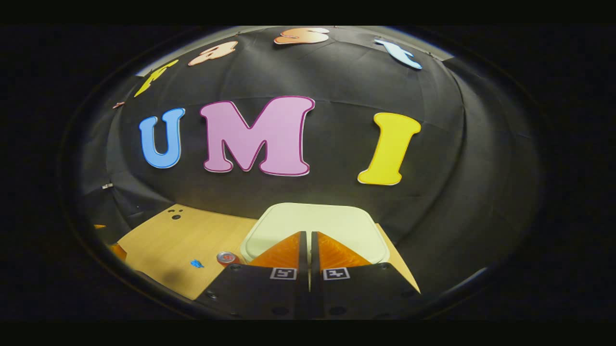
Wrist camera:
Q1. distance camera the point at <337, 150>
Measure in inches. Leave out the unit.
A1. 16.1

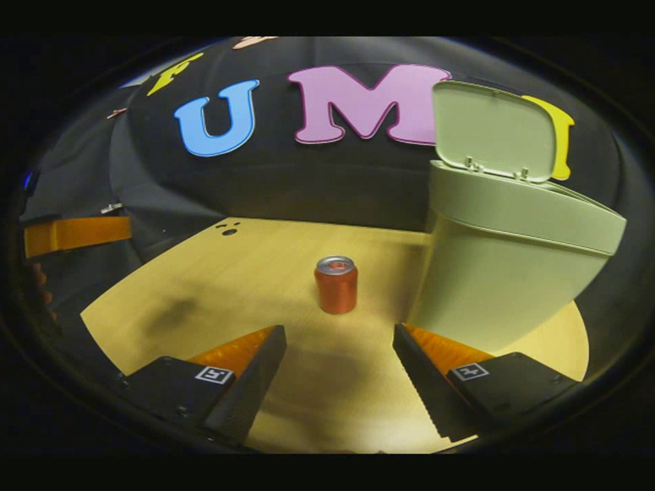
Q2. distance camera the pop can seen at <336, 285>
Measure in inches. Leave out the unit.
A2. 11.1

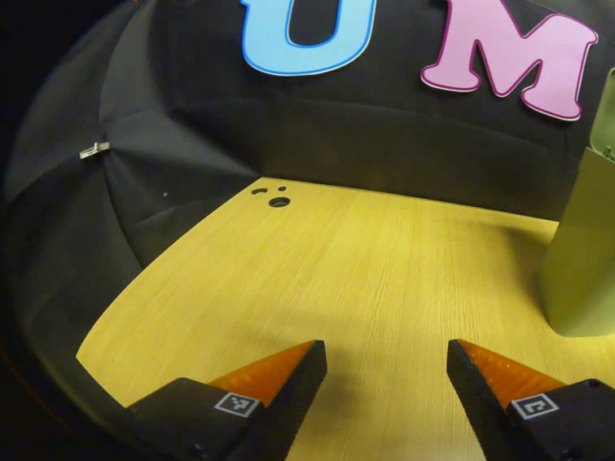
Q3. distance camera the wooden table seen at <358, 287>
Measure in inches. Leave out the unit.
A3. 15.6

